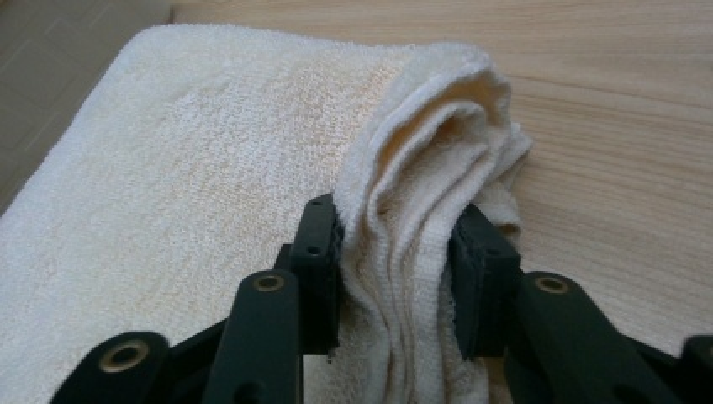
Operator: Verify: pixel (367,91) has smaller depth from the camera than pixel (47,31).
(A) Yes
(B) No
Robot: (A) Yes
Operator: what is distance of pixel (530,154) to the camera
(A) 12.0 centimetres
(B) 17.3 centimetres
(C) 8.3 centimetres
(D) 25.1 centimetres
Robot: (A) 12.0 centimetres
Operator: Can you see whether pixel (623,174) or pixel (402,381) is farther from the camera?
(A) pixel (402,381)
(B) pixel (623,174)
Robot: (B) pixel (623,174)
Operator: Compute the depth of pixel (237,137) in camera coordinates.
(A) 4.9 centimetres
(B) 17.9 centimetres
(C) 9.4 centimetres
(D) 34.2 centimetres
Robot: (C) 9.4 centimetres
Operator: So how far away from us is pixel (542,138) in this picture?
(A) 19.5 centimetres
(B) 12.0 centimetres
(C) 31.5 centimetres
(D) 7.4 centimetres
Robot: (B) 12.0 centimetres
